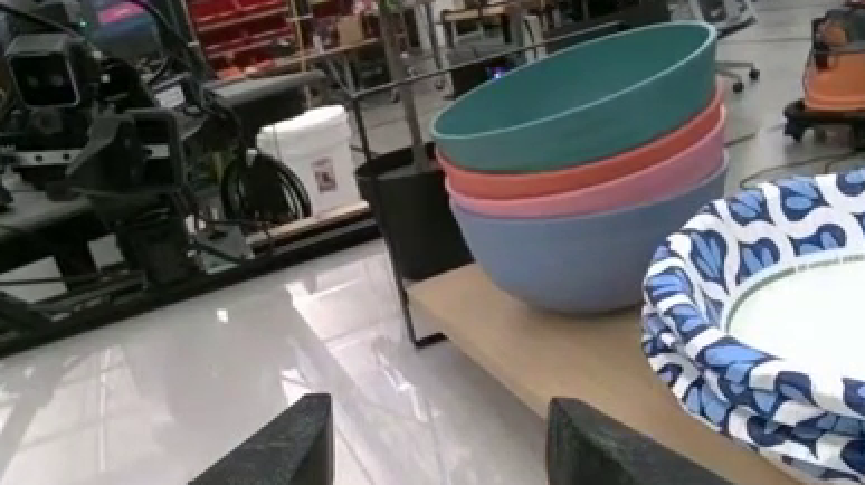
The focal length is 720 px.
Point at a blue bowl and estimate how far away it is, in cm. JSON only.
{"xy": [568, 264], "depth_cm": 37.9}
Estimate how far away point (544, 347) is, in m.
0.38
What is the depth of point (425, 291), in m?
0.50
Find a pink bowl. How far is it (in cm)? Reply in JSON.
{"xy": [682, 168], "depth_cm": 35.1}
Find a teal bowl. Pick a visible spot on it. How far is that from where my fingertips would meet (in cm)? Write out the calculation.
Where the fingertips would meet: pixel (439, 426), depth ~ 10.9 cm
Teal bowl: pixel (582, 83), depth ~ 45.9 cm
Ahead = object depth - fingertip depth = 45.9 - 10.9 = 35.0 cm
Right of the fingertips ~ 12.5 cm
Down from the fingertips ~ -15.8 cm
Straight-line distance = sqrt(ahead**2 + right**2 + down**2) = sqrt(35.0**2 + 12.5**2 + (-15.8)**2) = 40.4 cm
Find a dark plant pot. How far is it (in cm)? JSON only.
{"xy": [403, 191], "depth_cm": 59.4}
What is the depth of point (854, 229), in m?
0.32
